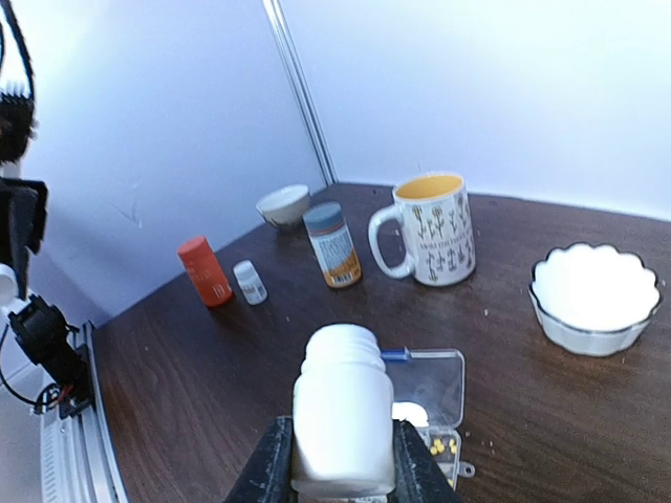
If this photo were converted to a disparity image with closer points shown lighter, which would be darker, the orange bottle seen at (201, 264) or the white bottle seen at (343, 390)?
the orange bottle
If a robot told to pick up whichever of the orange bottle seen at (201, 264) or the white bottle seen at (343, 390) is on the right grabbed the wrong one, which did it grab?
the orange bottle
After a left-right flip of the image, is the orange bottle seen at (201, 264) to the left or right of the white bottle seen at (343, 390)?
right
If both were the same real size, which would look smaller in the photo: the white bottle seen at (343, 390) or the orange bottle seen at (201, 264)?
the orange bottle
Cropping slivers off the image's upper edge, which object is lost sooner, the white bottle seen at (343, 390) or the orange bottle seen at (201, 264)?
the orange bottle
